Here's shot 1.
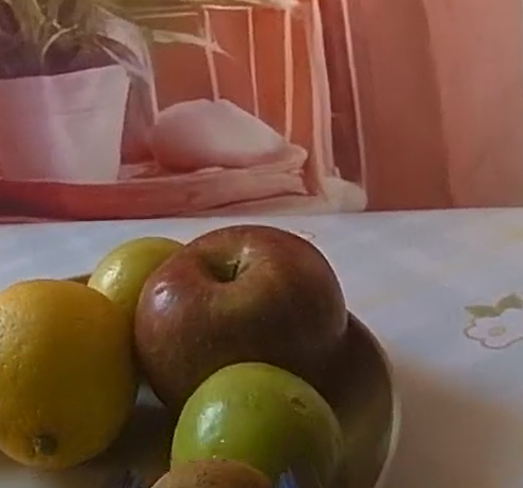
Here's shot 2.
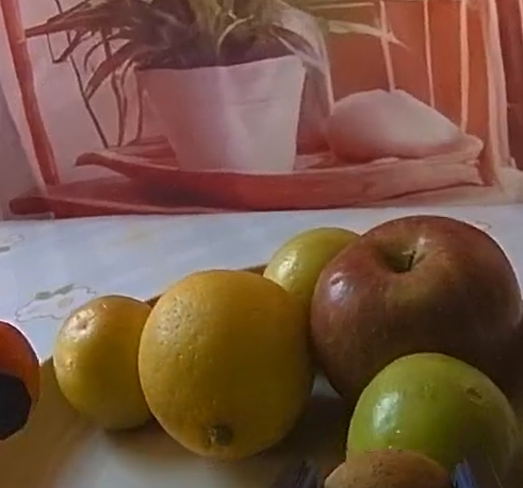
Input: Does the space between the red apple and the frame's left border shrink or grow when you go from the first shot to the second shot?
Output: grow
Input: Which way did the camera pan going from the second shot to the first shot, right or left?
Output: right
